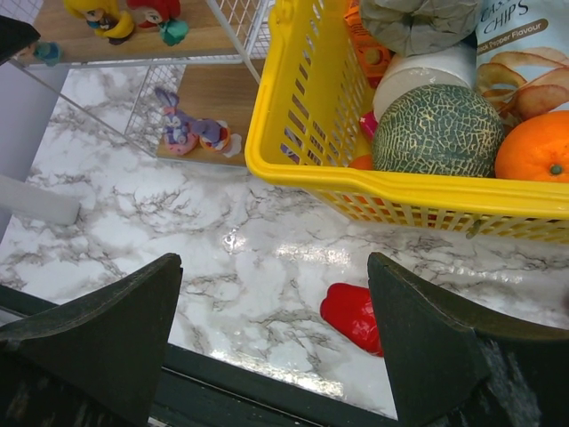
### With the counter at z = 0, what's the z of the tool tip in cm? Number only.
31.4

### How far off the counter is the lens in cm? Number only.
45.3

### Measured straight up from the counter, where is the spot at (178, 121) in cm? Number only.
5.6

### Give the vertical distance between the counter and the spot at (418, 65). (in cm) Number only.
13.3

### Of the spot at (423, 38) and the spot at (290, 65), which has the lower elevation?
spot at (423, 38)

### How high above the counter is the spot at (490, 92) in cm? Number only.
13.7

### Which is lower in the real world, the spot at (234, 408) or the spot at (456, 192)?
spot at (234, 408)

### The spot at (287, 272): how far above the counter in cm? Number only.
0.0

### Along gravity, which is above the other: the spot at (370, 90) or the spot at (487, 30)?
spot at (487, 30)

